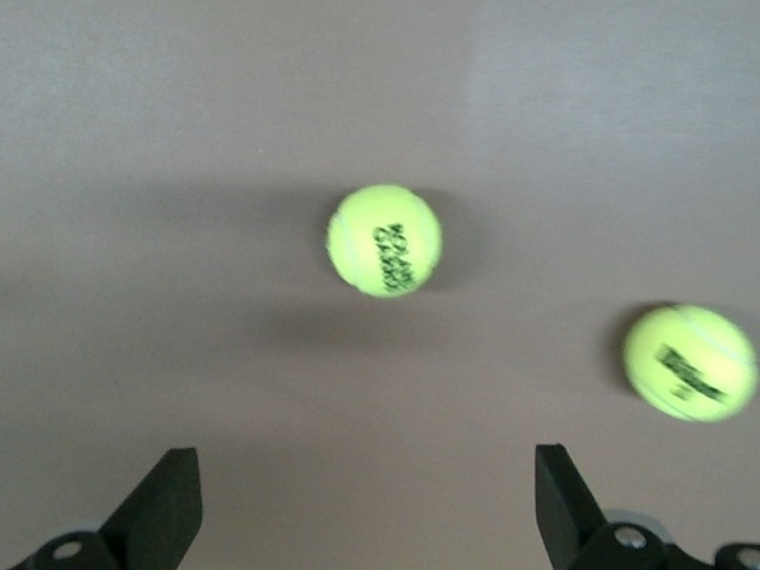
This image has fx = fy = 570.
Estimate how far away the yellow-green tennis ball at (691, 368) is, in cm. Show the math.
Real span ≈ 6.5 cm
Endpoints: (691, 307), (691, 419)
Span in pixels = 419 - 307 = 112 px
Distance = focal length · real span / span in pixels = 570 · 6.5 / 112 = 33.1 cm
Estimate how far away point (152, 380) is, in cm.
41.2
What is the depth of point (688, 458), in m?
0.38
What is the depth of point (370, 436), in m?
0.40
